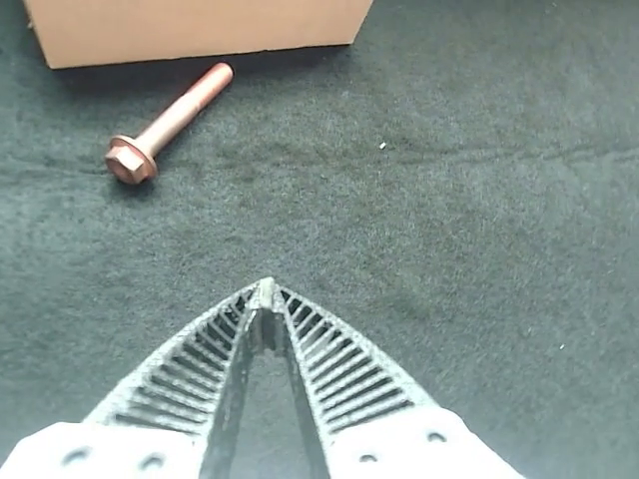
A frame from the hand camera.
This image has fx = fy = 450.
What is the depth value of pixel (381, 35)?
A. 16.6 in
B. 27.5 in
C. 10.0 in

C

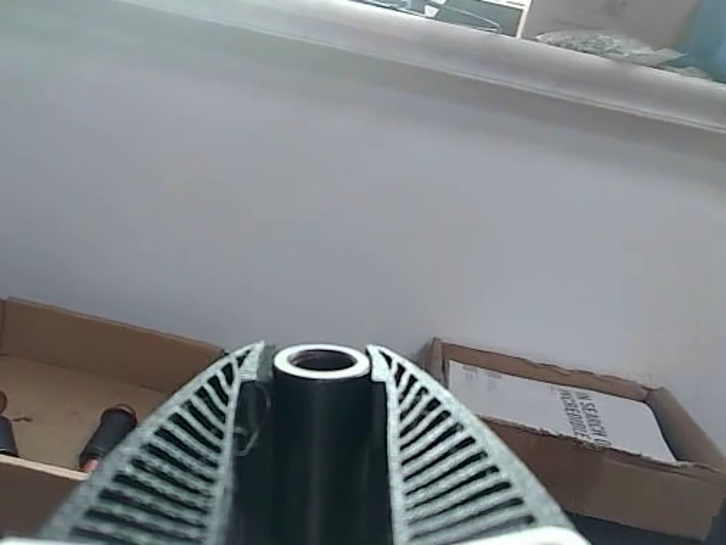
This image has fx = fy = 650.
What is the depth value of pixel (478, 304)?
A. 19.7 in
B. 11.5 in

A

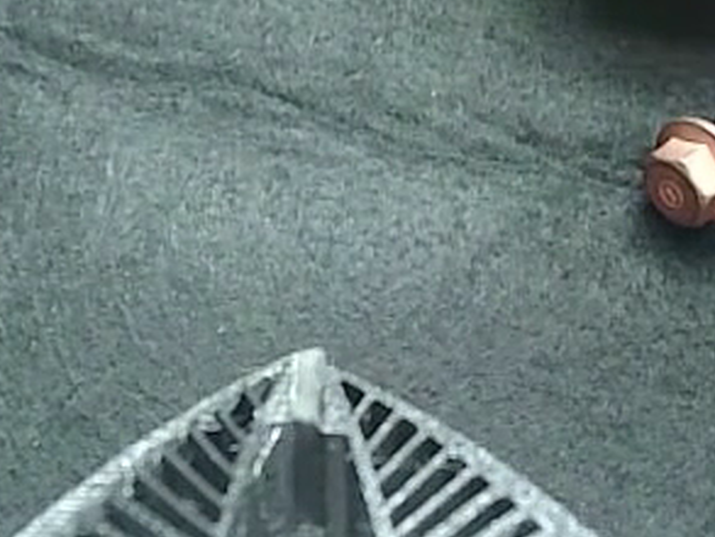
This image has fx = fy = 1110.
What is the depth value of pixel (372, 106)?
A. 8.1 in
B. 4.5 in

A

